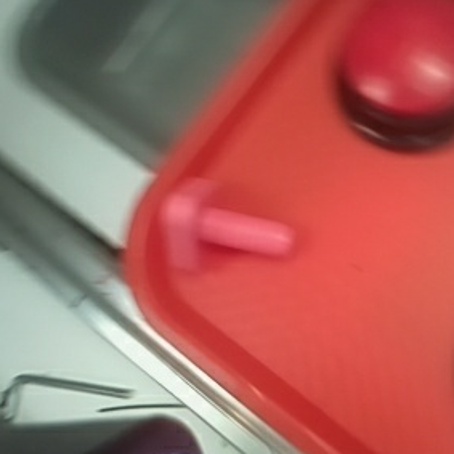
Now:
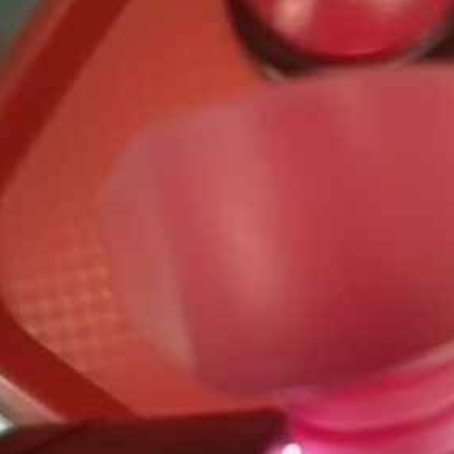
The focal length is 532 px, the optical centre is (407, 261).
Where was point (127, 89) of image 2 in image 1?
[266, 151]
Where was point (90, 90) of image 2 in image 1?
[241, 153]
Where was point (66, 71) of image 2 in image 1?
[226, 141]
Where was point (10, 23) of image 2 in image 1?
[186, 113]
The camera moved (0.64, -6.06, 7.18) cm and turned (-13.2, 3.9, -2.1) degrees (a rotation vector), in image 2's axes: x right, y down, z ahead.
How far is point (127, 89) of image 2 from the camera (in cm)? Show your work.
Match in image 1: (266, 151)
Lens distortion: too large to triangulate
Estimated depth ~ 16.9 cm
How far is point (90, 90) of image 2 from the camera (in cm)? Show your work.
Match in image 1: (241, 153)
Lens distortion: too large to triangulate
Estimated depth ~ 16.9 cm
